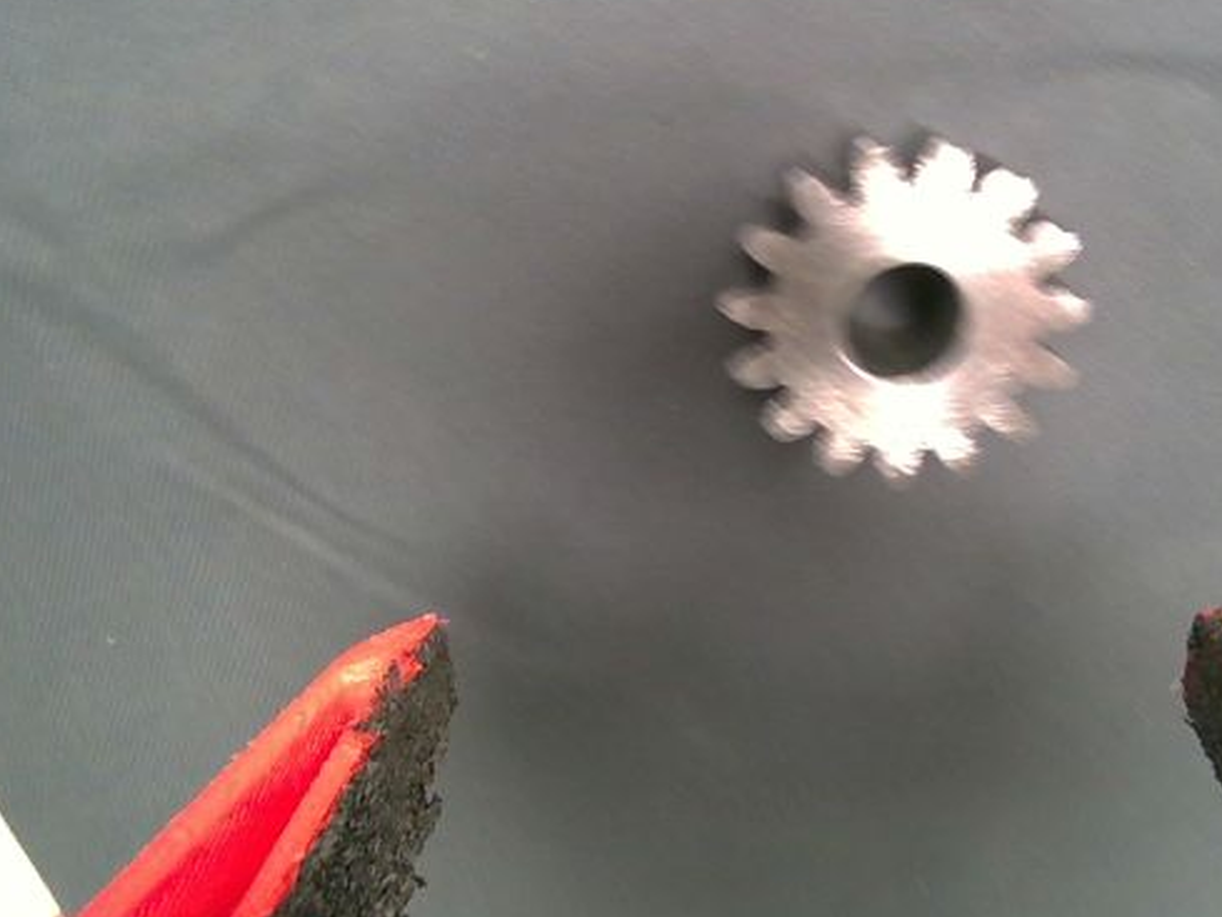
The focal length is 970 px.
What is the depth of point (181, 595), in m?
0.152
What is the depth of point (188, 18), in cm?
12.0
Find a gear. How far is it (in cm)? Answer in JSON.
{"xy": [905, 313], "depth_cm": 11.8}
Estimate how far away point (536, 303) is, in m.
0.133
